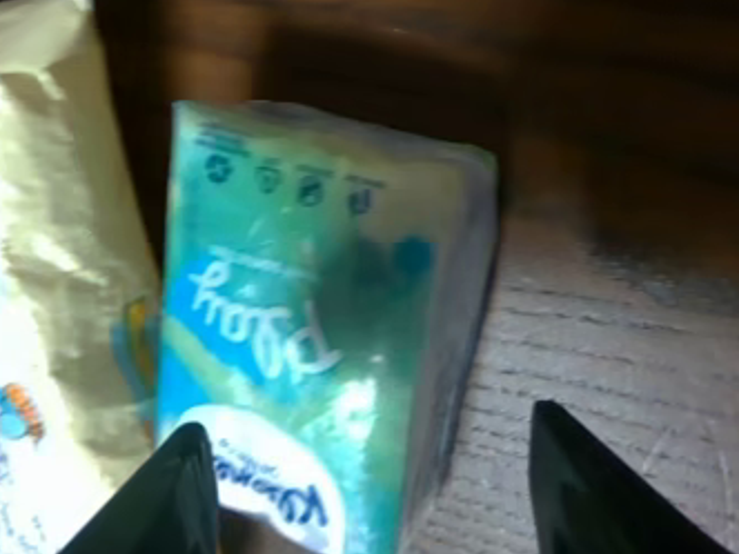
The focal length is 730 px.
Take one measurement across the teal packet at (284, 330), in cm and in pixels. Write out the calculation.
Physical span: about 5.4 cm
Endpoints: (164, 308), (468, 364)
Apparent span = sqrt((468 - 164)^2 + (364 - 308)^2) = 309 px
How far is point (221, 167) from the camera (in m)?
0.116
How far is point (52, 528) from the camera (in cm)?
15.7
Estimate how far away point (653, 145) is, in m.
0.115
